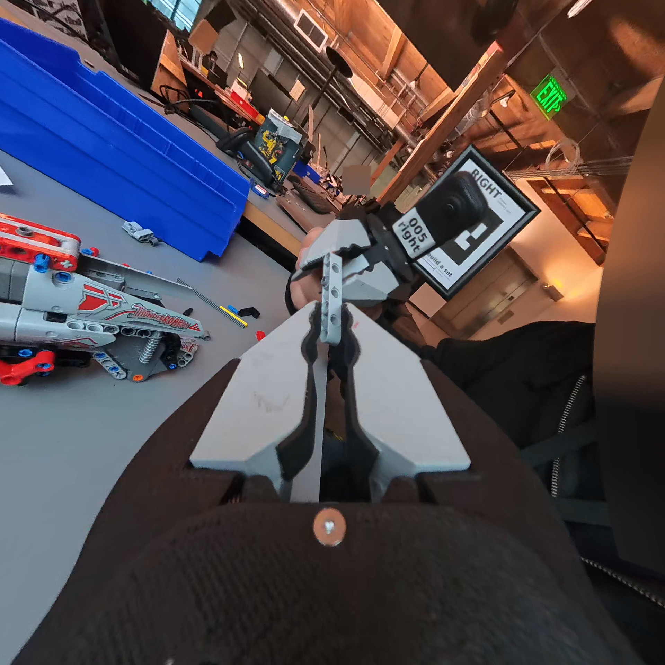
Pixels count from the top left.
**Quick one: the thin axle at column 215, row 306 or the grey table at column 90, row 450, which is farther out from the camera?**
The thin axle

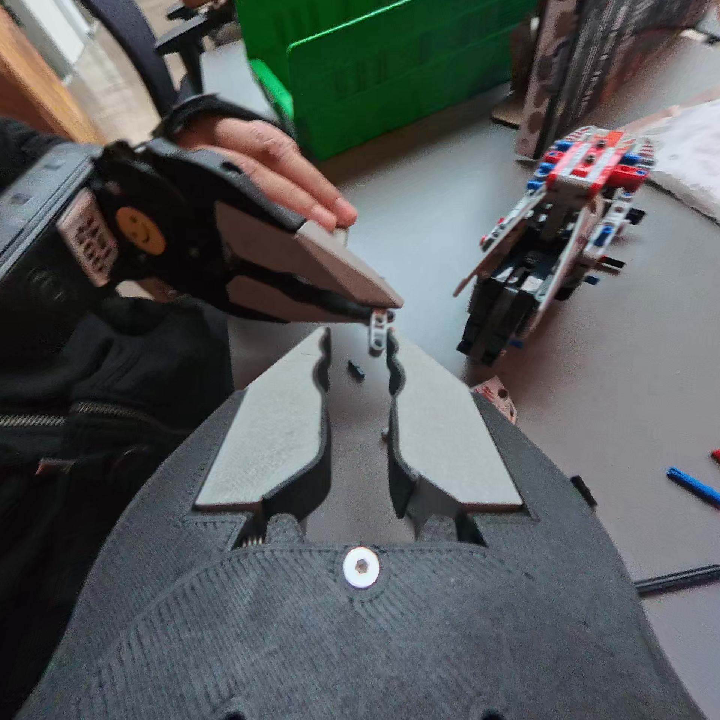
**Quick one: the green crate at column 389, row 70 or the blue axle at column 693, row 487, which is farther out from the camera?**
The green crate

